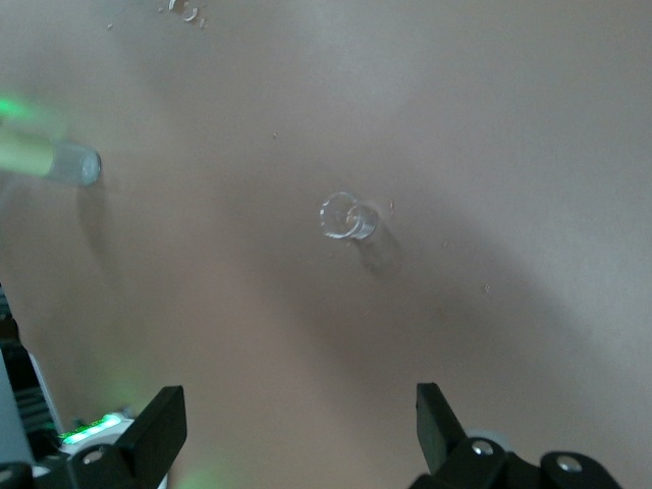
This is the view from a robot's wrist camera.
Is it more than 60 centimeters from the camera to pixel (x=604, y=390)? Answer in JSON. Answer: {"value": false}
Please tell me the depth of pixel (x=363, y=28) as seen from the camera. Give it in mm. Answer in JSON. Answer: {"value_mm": 506}
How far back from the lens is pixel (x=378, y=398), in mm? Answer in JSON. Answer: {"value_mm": 473}
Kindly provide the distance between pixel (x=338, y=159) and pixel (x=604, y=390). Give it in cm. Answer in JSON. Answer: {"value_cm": 38.0}
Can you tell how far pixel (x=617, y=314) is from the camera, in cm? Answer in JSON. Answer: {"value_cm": 36.7}
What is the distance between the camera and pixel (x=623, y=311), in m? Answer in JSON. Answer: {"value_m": 0.365}
